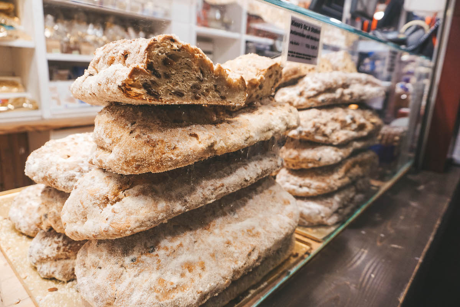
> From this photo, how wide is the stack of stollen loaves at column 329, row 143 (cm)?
Probably around 21.5 centimeters.
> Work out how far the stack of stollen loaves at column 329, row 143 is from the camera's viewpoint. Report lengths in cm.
Maybe 92.2 centimeters.
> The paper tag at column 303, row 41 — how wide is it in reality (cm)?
Best guess: 8.4 centimeters.
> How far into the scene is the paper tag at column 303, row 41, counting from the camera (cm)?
The camera is 72.5 centimeters from the paper tag at column 303, row 41.
